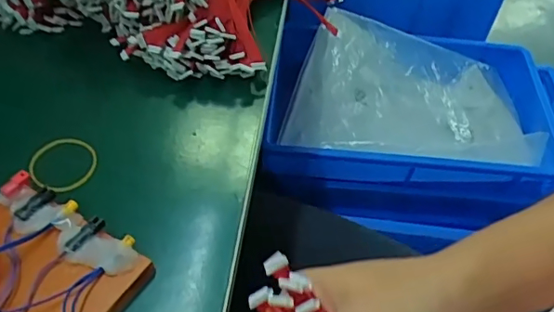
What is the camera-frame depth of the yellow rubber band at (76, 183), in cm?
38.7
